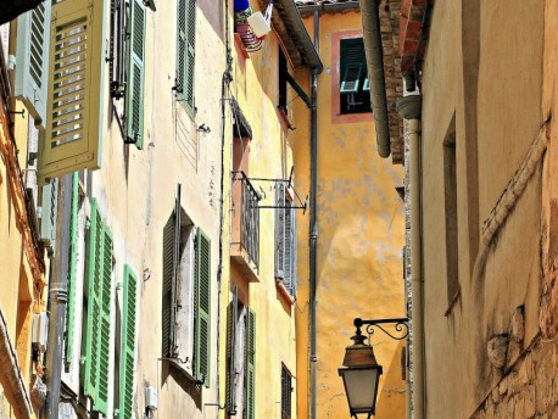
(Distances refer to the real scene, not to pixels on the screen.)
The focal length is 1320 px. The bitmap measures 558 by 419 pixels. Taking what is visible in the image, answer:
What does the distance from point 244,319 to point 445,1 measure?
760 centimetres

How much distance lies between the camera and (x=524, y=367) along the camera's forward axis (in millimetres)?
6581

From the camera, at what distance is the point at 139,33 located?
435 inches

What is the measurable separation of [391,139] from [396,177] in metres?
5.07

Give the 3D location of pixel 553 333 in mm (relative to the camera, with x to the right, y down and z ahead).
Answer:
(1236, 556, 5901)

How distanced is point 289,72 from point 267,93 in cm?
183

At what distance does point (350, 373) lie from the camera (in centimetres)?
1063

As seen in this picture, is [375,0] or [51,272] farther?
[375,0]

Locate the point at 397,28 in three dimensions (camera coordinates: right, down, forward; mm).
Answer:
(1176, -1790, 13105)

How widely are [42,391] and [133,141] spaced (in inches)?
126

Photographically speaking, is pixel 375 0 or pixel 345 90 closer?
pixel 375 0

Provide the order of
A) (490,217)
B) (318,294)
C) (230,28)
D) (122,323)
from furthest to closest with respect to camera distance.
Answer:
(318,294), (230,28), (122,323), (490,217)

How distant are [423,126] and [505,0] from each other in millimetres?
4599

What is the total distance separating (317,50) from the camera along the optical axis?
21.2m

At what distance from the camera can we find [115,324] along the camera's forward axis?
10438 millimetres

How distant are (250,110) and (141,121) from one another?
660 cm

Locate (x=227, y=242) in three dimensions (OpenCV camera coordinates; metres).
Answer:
(-0.61, 0.40, 15.78)

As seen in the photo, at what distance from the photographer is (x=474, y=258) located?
28.2 feet

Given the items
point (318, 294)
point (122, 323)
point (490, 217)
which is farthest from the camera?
point (318, 294)

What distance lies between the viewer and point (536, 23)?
21.9 feet

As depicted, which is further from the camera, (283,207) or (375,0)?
(283,207)

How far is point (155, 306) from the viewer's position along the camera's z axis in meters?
12.4

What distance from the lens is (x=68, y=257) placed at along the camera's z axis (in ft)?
27.2
